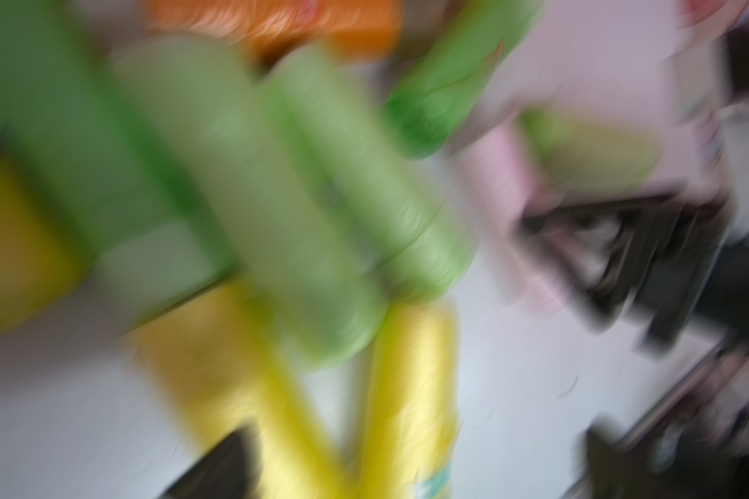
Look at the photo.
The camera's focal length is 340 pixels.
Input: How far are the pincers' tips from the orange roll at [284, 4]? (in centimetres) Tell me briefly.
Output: The gap between the jaw tips and the orange roll at [284, 4] is about 18.4 centimetres.
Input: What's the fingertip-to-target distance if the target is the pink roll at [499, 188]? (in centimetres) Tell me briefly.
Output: From the fingertips, the distance to the pink roll at [499, 188] comes to 16.5 centimetres.
